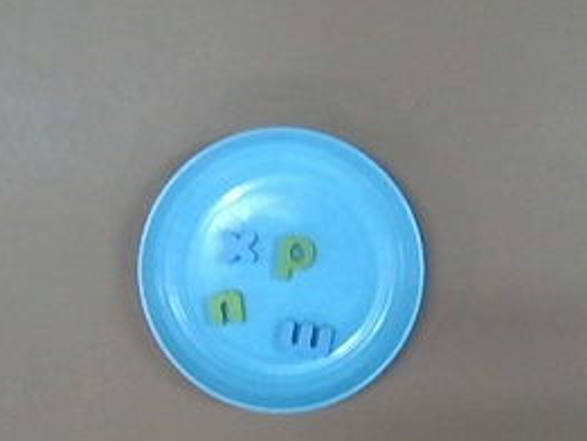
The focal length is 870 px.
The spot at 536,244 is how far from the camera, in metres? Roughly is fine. Around 0.64 metres
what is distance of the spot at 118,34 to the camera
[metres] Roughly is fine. Around 0.63 metres
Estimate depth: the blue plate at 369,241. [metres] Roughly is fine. Around 0.63 metres
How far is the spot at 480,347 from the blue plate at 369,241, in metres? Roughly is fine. Around 0.11 metres
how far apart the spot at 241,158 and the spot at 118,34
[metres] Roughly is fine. Around 0.12 metres
